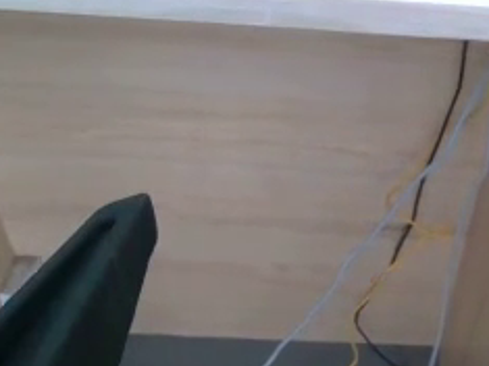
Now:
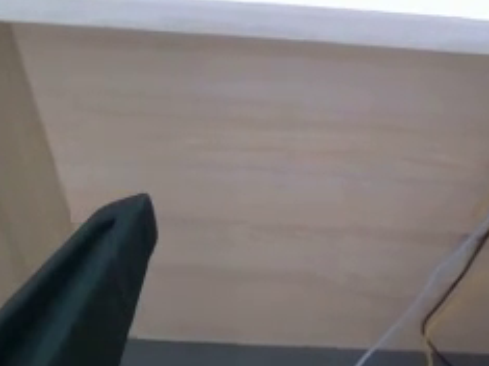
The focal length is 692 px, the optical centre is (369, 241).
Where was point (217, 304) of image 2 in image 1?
[148, 295]
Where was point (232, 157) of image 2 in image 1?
[144, 146]
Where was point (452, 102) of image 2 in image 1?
[357, 90]
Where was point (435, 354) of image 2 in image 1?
[367, 345]
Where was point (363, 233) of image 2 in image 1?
[284, 223]
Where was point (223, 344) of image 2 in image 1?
[159, 335]
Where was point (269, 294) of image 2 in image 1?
[198, 284]
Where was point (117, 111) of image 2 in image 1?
[25, 100]
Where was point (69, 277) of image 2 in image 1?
on the gripper
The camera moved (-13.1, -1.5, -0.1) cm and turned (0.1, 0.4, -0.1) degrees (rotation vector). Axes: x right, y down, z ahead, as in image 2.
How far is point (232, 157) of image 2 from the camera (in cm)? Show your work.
Match in image 1: (144, 146)
Lens distortion: small
Corrected for the turn = (144, 146) rotated by (-0.1, -0.4, 0.1) degrees = (139, 147)
Disparity in x = 139 - 232 = -93 px
Pixels from centre = 139 - 369 = -230 px
Depth = (focal length · move right - pixels from centre · move ahead) / disparity = (692 · (-13.1) - (-230) · (-0.1)) / (-93) = (-9065.2 - 23) / (-93) = -9088.2 / (-93) = 97.7 cm
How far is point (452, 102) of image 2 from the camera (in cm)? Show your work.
Match in image 1: (357, 90)
Lens distortion: small
Corrected for the turn = (357, 90) rotated by (-0.1, -0.4, 0.1) degrees = (352, 91)
Disparity in x = 352 - 452 = -100 px
Pixels from centre = 352 - 369 = -17 px
Depth = (focal length · move right - pixels from centre · move ahead) / disparity = (692 · (-13.1) - (-17) · (-0.1)) / (-100) = (-9065.2 - 1.7) / (-100) = -9066.9 / (-100) = 90.7 cm
